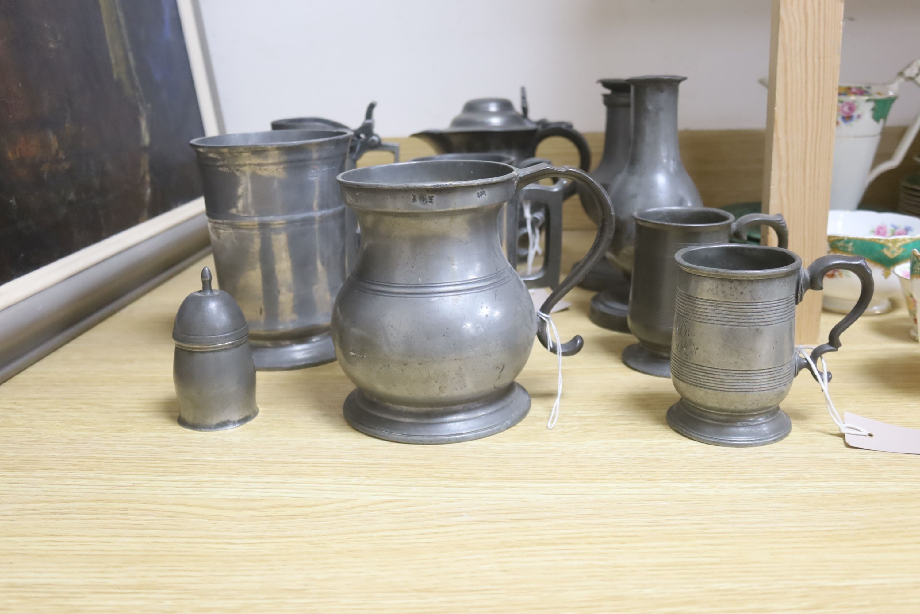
| depth of the pewter mug with engraved monogram at (442,301) | 0.649 metres |
| the hinged pewter lid at (492,116) z-depth | 0.936 metres |
| spatial distance the pewter mug with engraved monogram at (442,301) to the hinged pewter lid at (492,116) | 0.324 metres |
| distance from camera to pixel (779,520) | 0.590 metres |
| pixel (28,423) camera range | 0.711 metres |
| depth of pixel (539,37) | 1.043 metres |
